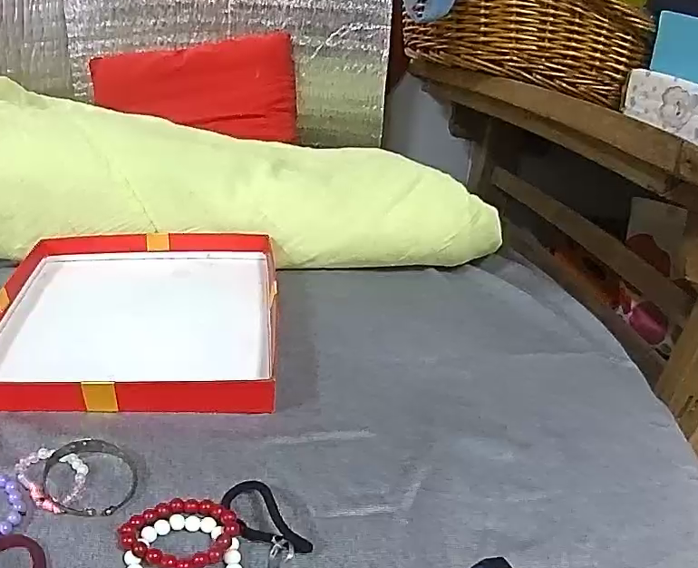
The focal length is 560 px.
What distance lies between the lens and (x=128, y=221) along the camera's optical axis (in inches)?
22.92

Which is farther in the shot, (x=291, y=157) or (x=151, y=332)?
(x=291, y=157)

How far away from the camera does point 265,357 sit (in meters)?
0.45

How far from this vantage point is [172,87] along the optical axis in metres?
1.02

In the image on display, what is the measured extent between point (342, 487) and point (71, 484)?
0.579 ft

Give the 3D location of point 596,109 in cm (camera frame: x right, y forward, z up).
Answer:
(29.5, 58.7, 21.2)

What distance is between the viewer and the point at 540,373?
0.51 meters

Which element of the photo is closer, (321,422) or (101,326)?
(321,422)

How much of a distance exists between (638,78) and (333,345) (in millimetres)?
643

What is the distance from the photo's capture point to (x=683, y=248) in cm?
58.5

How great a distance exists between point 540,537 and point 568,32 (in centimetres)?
72.2

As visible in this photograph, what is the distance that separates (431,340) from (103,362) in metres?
0.30

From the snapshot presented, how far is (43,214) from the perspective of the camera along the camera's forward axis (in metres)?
0.55

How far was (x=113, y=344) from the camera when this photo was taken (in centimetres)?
44.2

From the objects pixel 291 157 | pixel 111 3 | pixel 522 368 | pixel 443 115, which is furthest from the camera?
pixel 443 115

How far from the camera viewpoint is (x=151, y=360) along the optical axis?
0.43 meters

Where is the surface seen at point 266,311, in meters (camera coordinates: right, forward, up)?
(-0.076, 0.516, -0.026)

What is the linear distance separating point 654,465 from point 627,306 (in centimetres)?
54.7

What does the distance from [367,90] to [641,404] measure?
34.25 inches

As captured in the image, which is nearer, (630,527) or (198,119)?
(630,527)

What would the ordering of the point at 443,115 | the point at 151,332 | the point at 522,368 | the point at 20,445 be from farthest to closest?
the point at 443,115
the point at 522,368
the point at 151,332
the point at 20,445

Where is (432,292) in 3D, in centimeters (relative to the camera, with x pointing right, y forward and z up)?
(9.5, 62.7, -0.8)

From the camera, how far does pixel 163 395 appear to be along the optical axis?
370 millimetres
